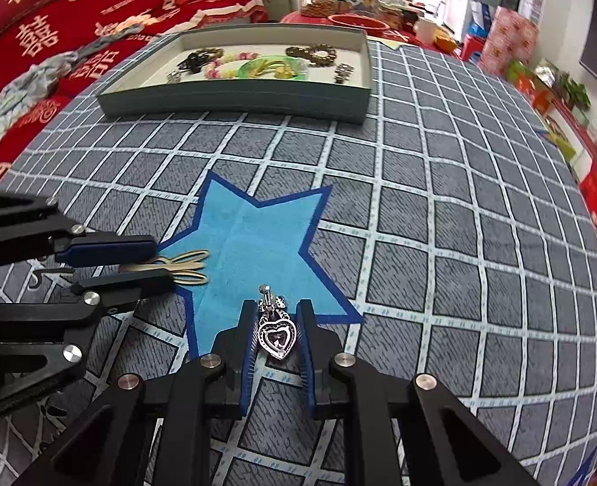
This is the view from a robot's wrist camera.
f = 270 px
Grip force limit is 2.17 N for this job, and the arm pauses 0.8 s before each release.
Query: Tell me the distance from the viewpoint to the shallow grey-green tray located at column 238, row 101. In cm, please.
Result: 21.0
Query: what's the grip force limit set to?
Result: 2.17 N
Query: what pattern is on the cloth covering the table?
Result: grid of light lines on grey
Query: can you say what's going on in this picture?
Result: Two black grippers work over a blue star on a cloth-covered table, one at a silver heart pendant and the other at some gold-coloured loops, with a tray of jewellery behind.
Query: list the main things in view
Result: two grippers, heart pendant, gold-coloured loops, blue star, tray of jewellery, table cloth
Query: depth from camera for the surface at column 64, row 391
In cm, please.
Result: 9.6
Query: I want to know how far the silver heart pendant located at column 278, row 336 is from the camera. In cm, please.
Result: 12.3
